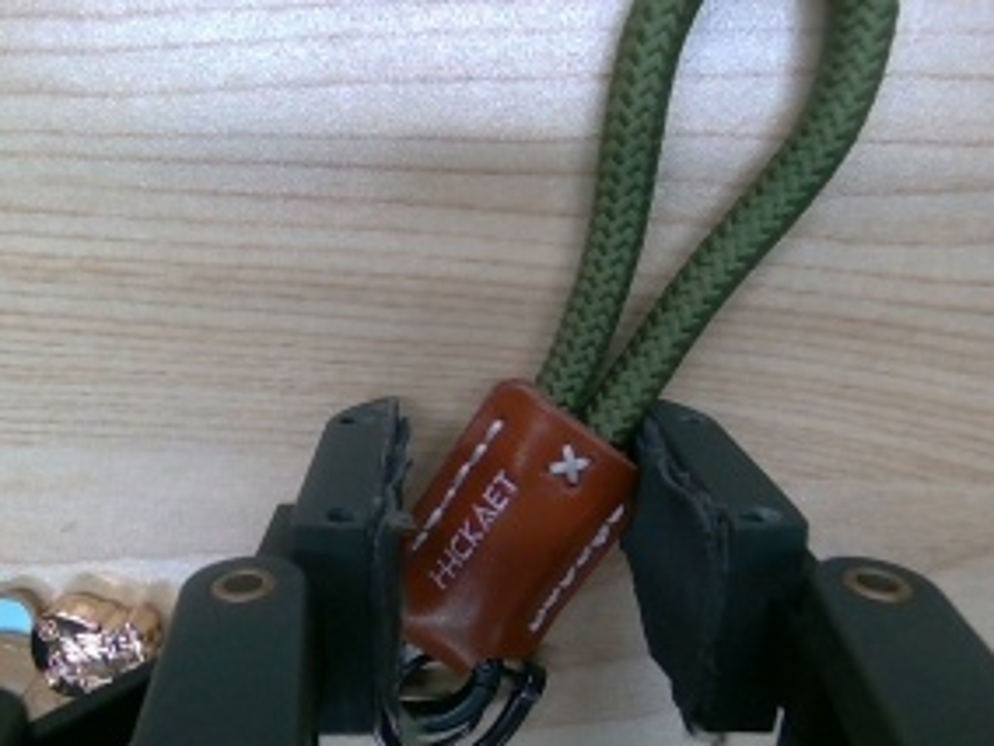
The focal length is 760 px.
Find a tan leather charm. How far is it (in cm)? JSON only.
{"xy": [523, 506], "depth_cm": 8.5}
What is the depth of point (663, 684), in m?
0.120
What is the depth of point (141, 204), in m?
0.100
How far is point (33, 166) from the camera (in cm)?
9.9
